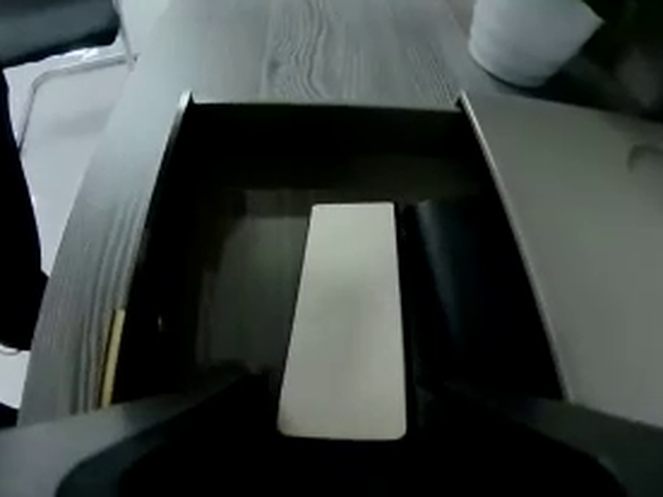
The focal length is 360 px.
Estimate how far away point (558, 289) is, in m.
0.116
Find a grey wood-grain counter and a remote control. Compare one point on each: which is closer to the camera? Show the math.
Grey wood-grain counter: pixel (282, 39), depth ≈ 26.0 cm
Remote control: pixel (344, 303), depth ≈ 11.9 cm
Comparison: 11.9 < 26.0
Closer to the camera: remote control
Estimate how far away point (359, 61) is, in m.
0.255
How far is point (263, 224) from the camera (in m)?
0.167
